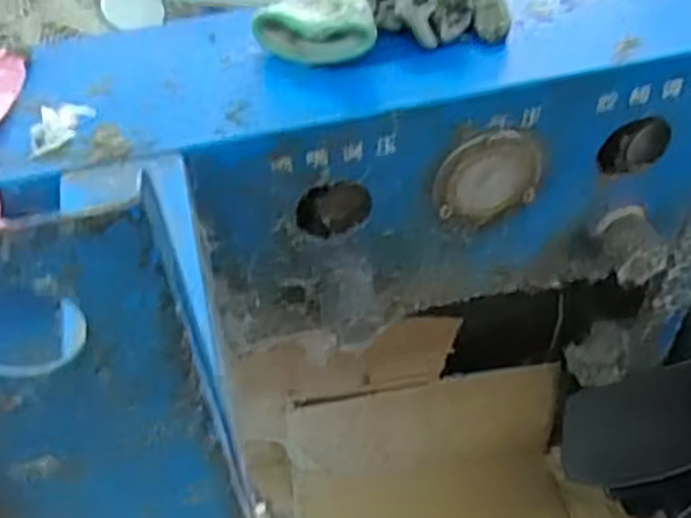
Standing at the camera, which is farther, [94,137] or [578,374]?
[578,374]

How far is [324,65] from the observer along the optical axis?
40.4cm

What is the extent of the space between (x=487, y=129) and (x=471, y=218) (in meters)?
0.054

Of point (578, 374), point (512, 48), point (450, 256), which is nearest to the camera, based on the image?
point (512, 48)

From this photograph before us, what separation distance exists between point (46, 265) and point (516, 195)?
1.064 ft

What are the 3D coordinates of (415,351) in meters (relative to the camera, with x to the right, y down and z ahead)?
(0.056, 0.075, 0.639)

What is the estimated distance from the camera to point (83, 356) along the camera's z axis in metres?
0.159

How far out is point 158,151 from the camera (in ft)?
1.197

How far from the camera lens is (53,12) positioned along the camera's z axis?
70.2 cm

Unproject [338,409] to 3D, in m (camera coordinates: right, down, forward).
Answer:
(-0.006, 0.126, 0.655)

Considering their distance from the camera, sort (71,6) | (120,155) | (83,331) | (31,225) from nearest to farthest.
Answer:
(31,225)
(83,331)
(120,155)
(71,6)

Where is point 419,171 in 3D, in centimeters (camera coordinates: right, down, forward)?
(3.7, -4.3, 40.7)

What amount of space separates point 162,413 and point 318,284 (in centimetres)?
26.0

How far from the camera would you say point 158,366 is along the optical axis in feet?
0.542

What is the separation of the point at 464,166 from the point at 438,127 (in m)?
0.029

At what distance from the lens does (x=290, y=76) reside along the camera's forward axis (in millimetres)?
401

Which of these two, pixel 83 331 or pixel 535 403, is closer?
pixel 83 331

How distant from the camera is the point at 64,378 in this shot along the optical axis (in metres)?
0.162

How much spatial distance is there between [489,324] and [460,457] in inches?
4.72

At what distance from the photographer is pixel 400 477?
69.2 centimetres

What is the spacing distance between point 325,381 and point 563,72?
0.325 meters

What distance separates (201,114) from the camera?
0.382 meters

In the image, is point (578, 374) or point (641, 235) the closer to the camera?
point (641, 235)
